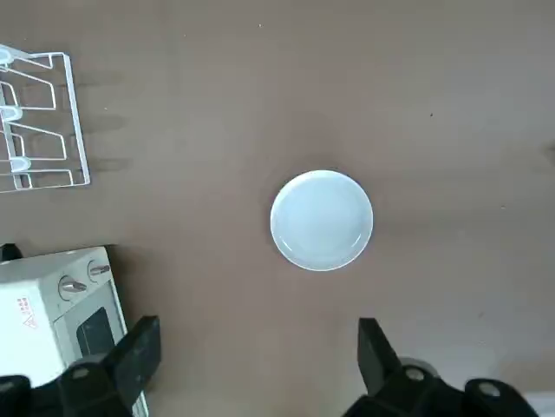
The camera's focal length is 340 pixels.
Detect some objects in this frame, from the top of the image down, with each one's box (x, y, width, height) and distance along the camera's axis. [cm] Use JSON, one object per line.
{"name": "white dish rack", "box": [0, 44, 90, 149], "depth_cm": 58.6}
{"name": "white plate", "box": [271, 170, 102, 101], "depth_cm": 61.9}
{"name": "white toaster oven", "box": [0, 248, 127, 139], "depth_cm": 46.7}

